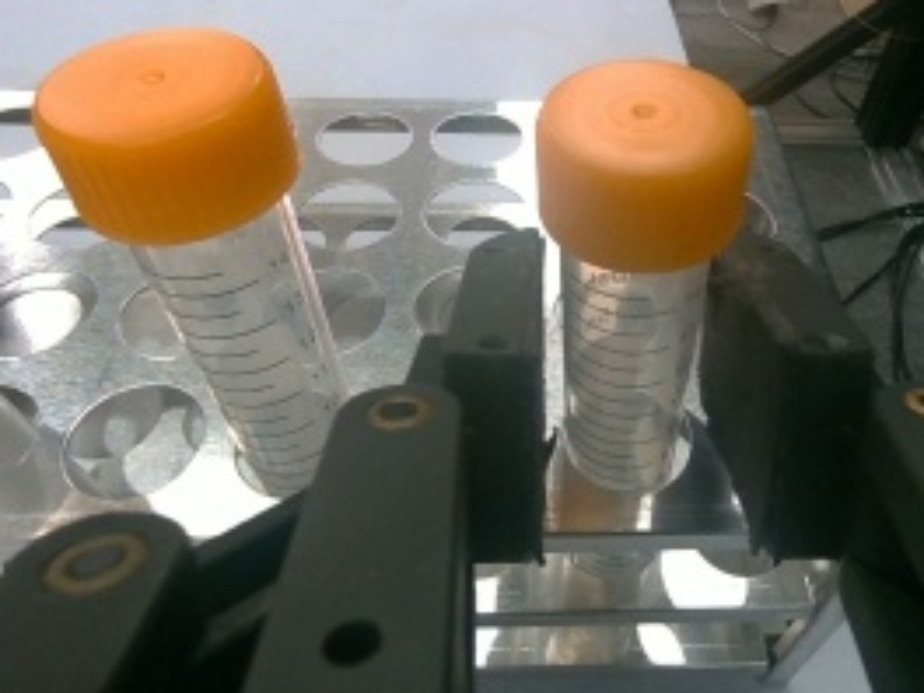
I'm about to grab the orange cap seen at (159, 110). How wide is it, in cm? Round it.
2 centimeters
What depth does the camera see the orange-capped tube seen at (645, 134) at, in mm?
65 millimeters
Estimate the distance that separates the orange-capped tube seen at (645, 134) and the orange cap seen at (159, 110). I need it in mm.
42 millimeters
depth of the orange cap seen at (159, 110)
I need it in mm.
66 millimeters
